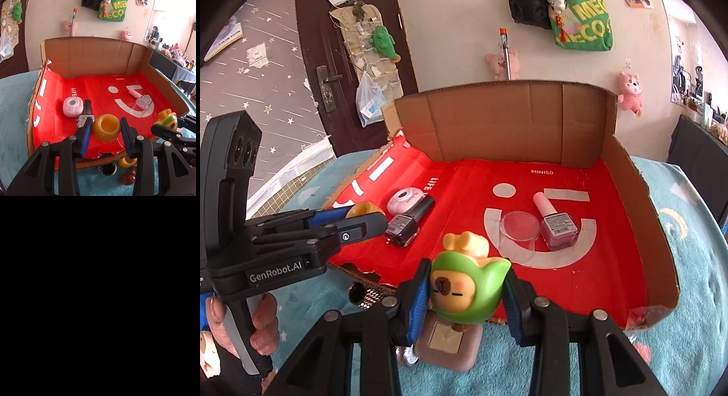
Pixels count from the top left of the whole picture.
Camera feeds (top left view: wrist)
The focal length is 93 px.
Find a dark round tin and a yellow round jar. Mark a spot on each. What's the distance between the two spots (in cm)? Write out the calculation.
Dark round tin: at (107, 168), depth ~ 11.1 cm
Yellow round jar: at (106, 128), depth ~ 11.1 cm
Offset across the image ~ 7.1 cm
Depth offset = 11.1 - 11.1 = 0.0 cm
Straight-line distance = sqrt(offset across the image**2 + depth offset**2) = sqrt(7.1**2 + 0.0**2) = 7.1 cm
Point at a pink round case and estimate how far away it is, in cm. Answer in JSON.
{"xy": [73, 106], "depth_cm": 18.4}
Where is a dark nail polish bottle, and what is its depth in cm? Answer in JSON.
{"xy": [87, 114], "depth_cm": 18.2}
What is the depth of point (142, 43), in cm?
123.2
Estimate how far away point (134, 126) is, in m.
0.203
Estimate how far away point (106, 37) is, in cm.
107.4
